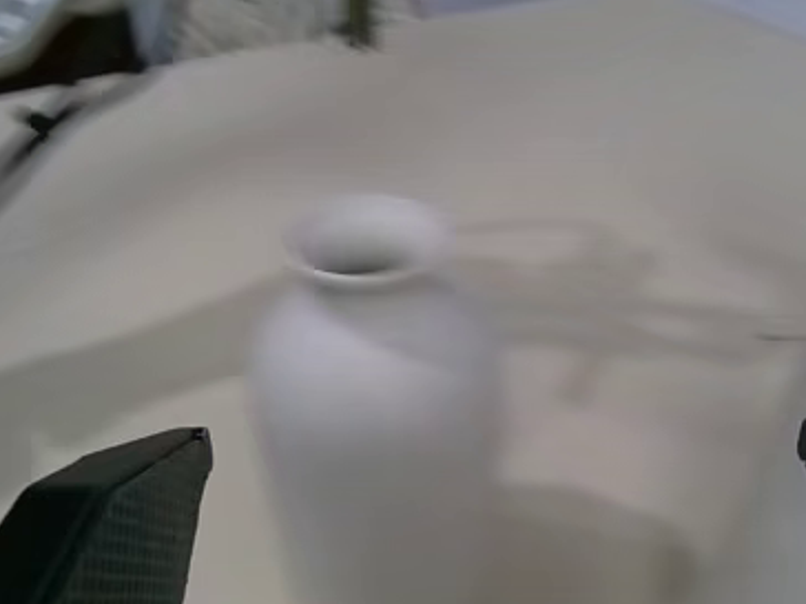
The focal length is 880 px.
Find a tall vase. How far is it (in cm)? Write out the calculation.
Position in the image: (375, 375)
Endpoints: (255, 427), (499, 427)
Size in the image = 499 − 255 = 244 px
Actual size ≈ 6.8 cm
Depth = focal length × actual size / size in the image = 880 × 6.8 / 244 = 24.5 cm
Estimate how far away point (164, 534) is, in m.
0.086
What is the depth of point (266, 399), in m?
0.240
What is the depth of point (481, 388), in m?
0.239
